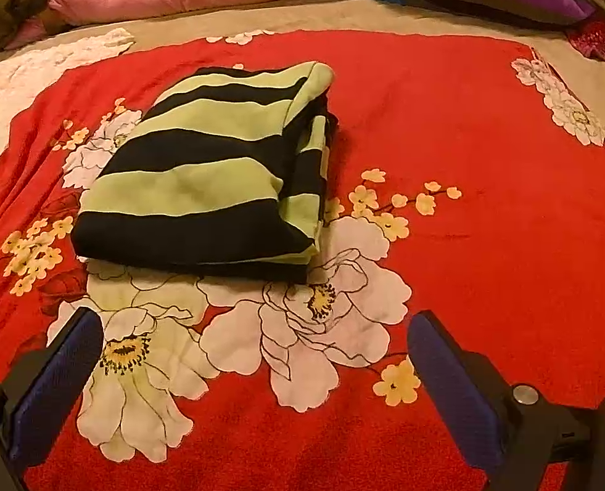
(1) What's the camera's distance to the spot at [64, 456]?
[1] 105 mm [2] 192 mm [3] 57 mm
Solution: [2] 192 mm
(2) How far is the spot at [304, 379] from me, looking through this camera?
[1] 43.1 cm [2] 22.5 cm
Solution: [2] 22.5 cm
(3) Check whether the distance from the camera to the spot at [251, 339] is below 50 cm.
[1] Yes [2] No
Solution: [1] Yes
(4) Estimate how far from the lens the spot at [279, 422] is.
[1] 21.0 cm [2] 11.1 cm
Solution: [1] 21.0 cm
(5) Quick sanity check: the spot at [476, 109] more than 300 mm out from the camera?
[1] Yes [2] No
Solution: [1] Yes
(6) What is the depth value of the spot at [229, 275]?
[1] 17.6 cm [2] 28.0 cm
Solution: [2] 28.0 cm
